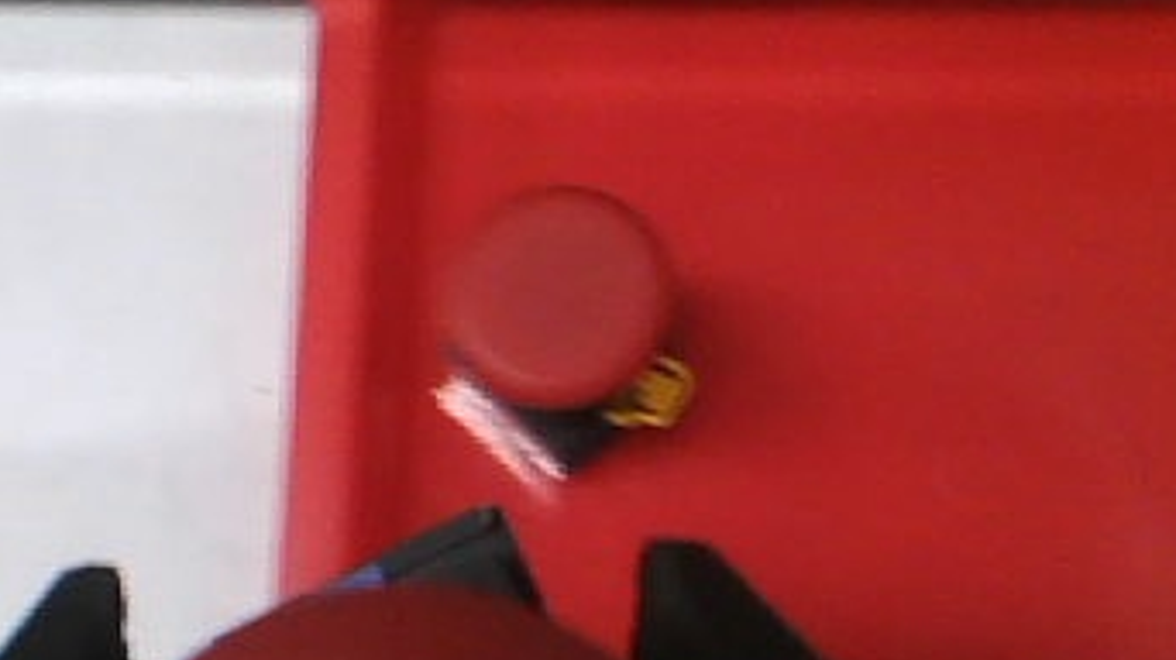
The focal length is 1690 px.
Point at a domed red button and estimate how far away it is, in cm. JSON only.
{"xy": [562, 297], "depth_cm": 27.4}
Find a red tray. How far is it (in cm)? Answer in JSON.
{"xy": [1074, 228], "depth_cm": 35.5}
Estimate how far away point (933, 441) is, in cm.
34.0
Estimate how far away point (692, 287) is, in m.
0.352
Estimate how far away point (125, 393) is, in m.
0.353
